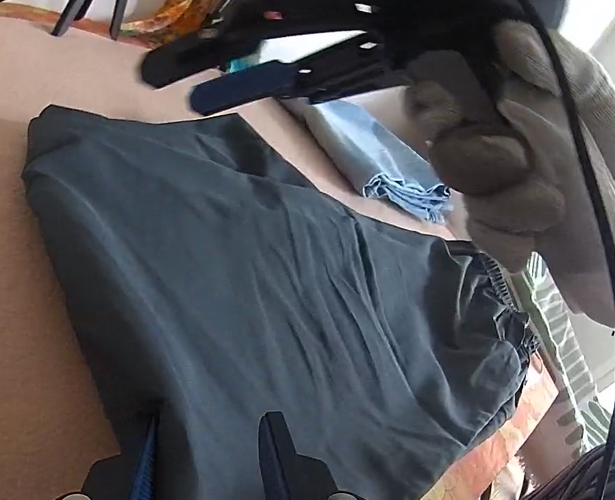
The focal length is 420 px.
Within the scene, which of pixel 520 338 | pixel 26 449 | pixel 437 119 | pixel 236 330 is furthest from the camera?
pixel 520 338

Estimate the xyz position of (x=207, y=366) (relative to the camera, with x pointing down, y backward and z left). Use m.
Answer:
(0.050, -0.172, 0.042)

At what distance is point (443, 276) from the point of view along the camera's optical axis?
412 millimetres

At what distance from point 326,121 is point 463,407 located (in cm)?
36.7

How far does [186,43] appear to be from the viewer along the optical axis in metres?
0.20

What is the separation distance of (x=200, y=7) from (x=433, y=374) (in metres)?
0.52

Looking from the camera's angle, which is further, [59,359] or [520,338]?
[520,338]

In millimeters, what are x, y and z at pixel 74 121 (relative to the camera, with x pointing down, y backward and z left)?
(-86, -226, 139)

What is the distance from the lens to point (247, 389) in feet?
0.59

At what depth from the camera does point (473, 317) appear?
0.39 m

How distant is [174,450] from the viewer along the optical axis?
10.9cm

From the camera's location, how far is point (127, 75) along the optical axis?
36.0 centimetres

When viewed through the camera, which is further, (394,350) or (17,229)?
(394,350)

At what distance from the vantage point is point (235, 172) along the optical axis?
0.29 meters

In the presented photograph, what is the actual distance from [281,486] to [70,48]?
42.4 cm

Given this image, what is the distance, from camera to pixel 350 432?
209 millimetres

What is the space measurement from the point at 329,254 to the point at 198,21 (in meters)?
0.41

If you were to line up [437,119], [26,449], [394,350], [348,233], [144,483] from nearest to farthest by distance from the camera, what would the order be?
[144,483], [26,449], [437,119], [394,350], [348,233]

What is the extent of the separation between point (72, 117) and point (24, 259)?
0.378ft

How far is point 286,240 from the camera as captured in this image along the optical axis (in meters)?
0.27

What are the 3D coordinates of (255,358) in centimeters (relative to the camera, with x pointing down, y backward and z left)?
(5.2, -19.6, 2.4)

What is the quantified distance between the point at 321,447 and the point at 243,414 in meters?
0.05

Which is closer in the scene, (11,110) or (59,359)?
(59,359)
